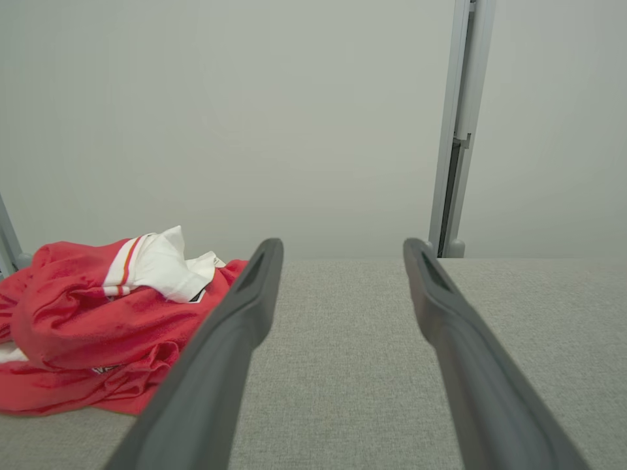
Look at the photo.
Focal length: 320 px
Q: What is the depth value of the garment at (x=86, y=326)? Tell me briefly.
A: The garment at (x=86, y=326) appears at a camera distance of 23.0 cm.
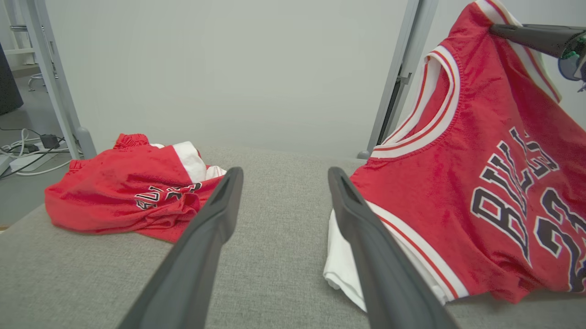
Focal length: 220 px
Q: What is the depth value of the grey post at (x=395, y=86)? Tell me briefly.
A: The grey post at (x=395, y=86) appears at a camera distance of 71.1 cm.
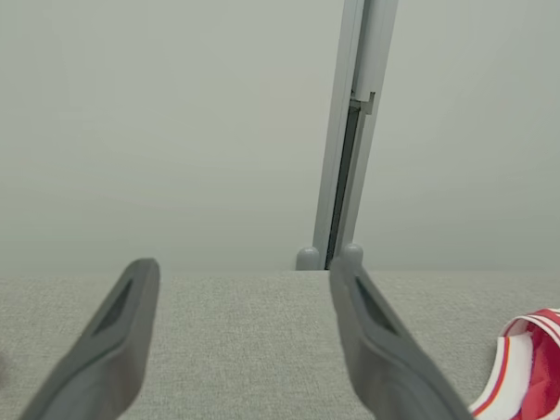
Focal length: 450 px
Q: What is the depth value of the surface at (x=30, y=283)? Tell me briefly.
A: The surface at (x=30, y=283) appears at a camera distance of 41.0 cm.
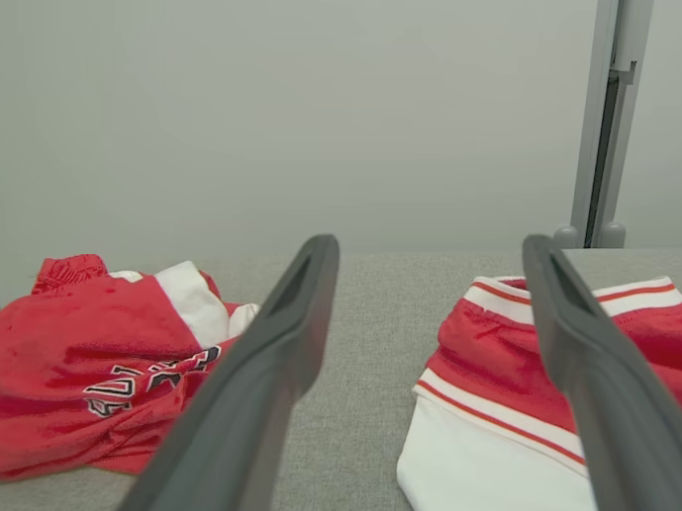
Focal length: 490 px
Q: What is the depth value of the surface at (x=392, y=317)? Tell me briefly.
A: The surface at (x=392, y=317) appears at a camera distance of 37.0 cm.
